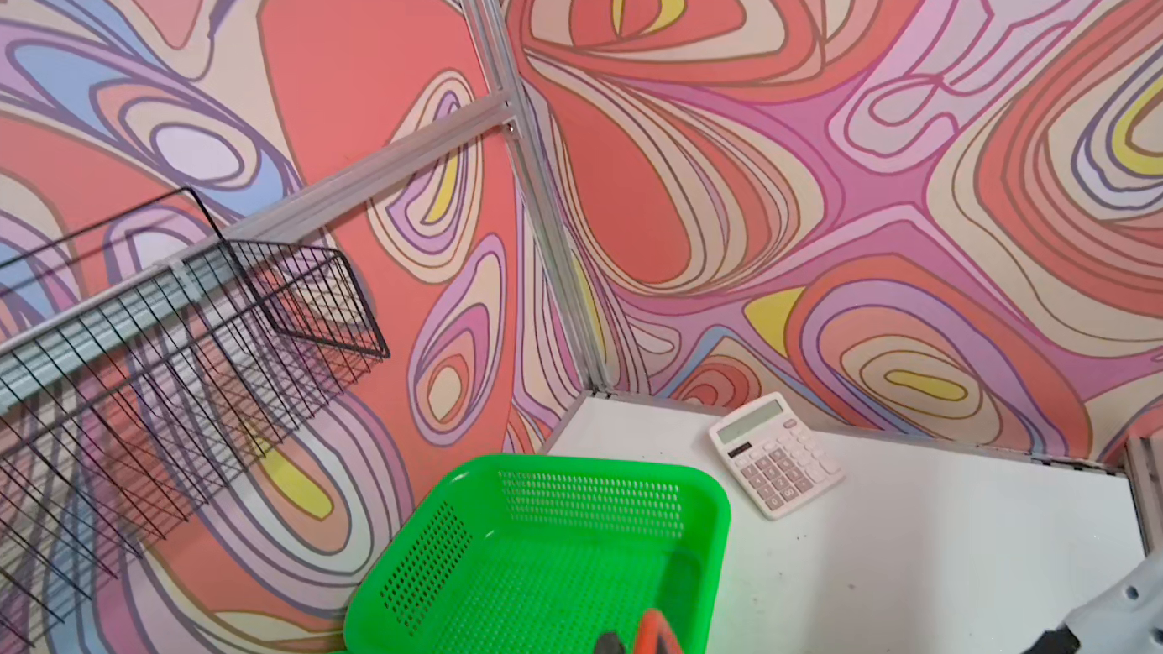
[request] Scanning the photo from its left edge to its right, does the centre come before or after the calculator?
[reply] before
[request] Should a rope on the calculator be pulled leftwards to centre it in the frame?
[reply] yes
